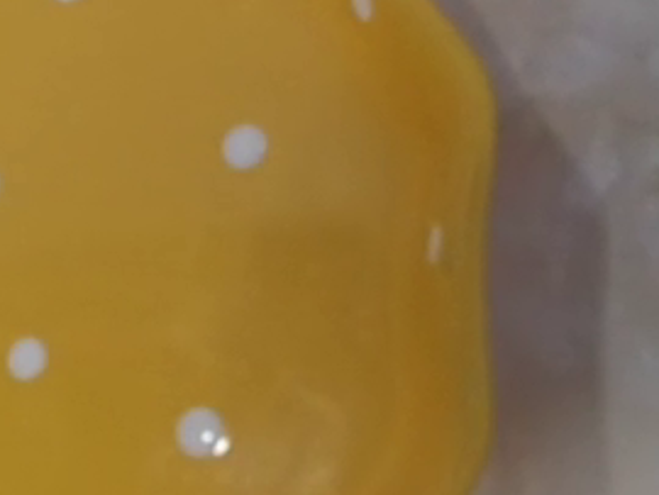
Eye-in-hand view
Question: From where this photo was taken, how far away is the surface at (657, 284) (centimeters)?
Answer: ~21.6 cm

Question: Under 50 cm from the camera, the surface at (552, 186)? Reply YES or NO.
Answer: YES

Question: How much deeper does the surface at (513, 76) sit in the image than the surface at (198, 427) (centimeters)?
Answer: ~4.2 cm

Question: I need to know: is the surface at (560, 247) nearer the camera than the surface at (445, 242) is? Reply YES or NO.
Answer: NO

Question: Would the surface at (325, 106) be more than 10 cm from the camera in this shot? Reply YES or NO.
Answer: YES

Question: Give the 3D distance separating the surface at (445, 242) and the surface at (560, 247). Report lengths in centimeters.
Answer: ~5.6 cm

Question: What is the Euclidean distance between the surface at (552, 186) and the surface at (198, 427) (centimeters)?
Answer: ~8.0 cm

